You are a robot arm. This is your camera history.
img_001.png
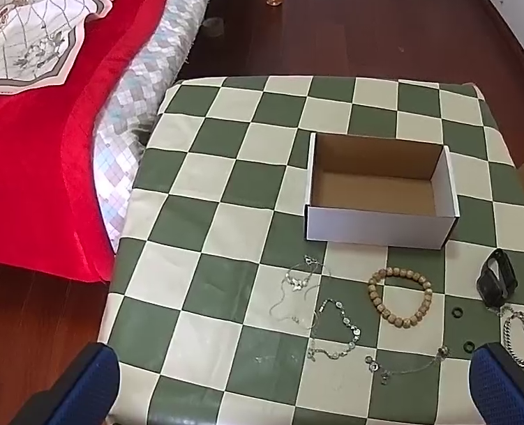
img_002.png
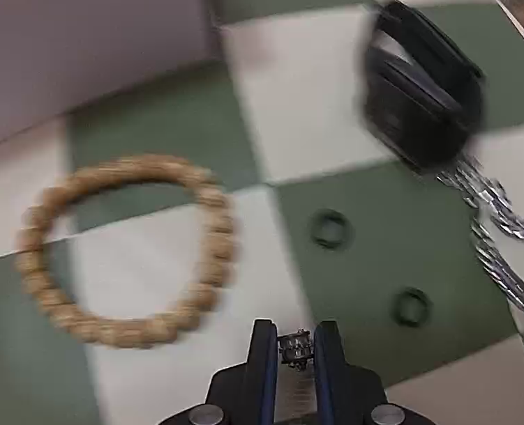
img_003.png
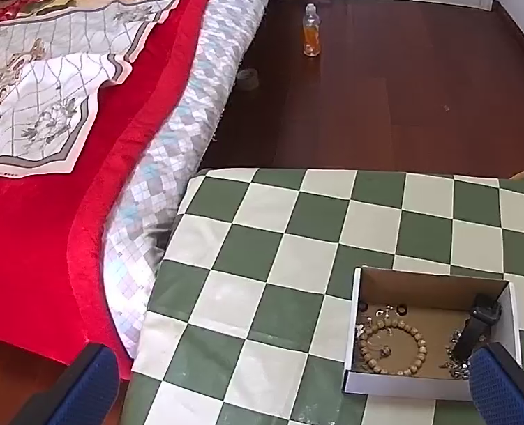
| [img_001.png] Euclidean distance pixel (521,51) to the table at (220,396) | 1.69 m |
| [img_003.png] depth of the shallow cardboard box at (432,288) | 0.44 m |
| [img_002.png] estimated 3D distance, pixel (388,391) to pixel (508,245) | 0.07 m |
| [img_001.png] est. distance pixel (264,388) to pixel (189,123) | 0.42 m |
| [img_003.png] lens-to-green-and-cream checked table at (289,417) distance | 0.41 m |
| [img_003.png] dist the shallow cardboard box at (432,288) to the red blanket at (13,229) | 0.56 m |
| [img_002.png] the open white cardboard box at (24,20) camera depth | 0.11 m |
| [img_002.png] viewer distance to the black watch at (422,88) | 0.13 m |
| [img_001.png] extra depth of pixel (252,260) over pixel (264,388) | 0.09 m |
